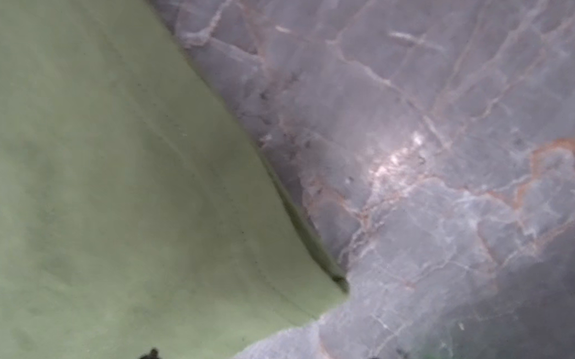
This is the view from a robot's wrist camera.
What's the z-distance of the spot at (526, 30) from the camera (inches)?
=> 4.3 in
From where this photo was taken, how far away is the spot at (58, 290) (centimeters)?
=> 12.8 cm
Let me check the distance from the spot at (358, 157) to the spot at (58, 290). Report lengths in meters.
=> 0.113 m
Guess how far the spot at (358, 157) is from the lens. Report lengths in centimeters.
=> 12.0 cm
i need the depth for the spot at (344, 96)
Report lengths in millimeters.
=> 114 mm
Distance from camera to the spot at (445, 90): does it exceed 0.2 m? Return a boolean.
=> False
